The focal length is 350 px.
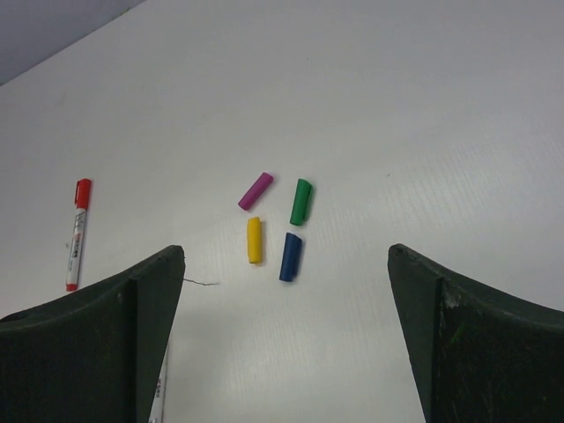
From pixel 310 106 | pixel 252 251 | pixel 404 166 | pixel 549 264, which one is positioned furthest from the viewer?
pixel 310 106

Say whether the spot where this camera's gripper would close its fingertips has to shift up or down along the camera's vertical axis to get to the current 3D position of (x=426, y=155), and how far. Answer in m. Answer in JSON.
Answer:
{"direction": "up", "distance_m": 0.066}

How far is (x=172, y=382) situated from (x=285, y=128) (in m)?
0.263

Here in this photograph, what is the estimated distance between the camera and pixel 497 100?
0.901ft

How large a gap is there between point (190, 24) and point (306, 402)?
47.3 centimetres

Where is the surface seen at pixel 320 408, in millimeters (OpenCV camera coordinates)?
(24, 144, 257)

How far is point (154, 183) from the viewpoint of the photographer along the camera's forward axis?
1.303 feet

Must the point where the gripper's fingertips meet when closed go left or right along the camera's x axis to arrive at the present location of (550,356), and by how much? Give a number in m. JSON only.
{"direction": "right", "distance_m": 0.045}

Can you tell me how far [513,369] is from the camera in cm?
6.7

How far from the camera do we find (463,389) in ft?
0.283

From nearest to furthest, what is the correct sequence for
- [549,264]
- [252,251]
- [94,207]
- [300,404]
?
1. [549,264]
2. [300,404]
3. [252,251]
4. [94,207]

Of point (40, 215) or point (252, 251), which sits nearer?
point (252, 251)

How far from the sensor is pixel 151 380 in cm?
11.4

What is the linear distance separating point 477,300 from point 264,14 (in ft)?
1.397

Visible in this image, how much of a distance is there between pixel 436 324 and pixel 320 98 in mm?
284

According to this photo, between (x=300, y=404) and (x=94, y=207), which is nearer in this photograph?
(x=300, y=404)

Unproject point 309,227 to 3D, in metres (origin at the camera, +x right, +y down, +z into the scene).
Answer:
(0.019, 0.010, 0.306)

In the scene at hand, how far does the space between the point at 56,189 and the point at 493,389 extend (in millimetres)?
539

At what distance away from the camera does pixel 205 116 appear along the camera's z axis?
0.398m

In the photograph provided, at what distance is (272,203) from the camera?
32.8 cm

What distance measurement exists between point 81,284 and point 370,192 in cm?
33.8

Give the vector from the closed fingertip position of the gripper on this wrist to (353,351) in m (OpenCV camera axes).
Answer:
(0.051, 0.086, 0.111)

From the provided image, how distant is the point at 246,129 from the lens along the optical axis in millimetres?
368

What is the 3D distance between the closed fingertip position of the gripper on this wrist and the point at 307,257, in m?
0.151

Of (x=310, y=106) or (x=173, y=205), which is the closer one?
(x=310, y=106)

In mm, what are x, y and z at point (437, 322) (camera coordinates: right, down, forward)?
(44, 31, 101)

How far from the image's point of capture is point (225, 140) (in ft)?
1.230
